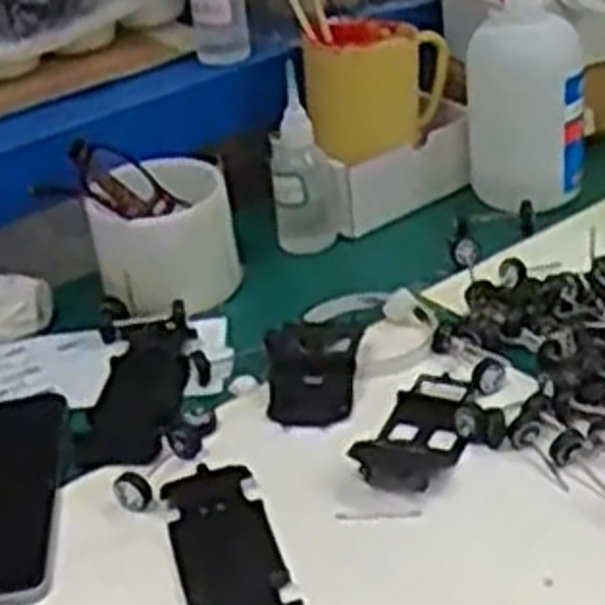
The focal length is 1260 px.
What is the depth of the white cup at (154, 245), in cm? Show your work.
Edges: (90, 234), (235, 234)
Real span ~ 9.2 cm
Span in the image = 235 - 90 = 145 px
Depth = focal length * real span / span in the image = 1260 * 9.2 / 145 = 79.9 cm
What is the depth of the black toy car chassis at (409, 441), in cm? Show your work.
Edges: (468, 381), (376, 488)
Real span ~ 7.5 cm
Span in the image = sqrt((468 - 376)**2 + (488 - 381)**2) = 141 px
Depth = focal length * real span / span in the image = 1260 * 7.5 / 141 = 67.0 cm
